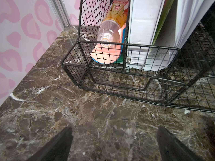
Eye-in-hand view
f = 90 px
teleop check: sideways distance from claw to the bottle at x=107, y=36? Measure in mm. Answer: 14 to the left
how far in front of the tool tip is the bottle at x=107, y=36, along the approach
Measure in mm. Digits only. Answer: 179
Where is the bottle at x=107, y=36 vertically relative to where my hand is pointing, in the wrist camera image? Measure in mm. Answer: 78 up
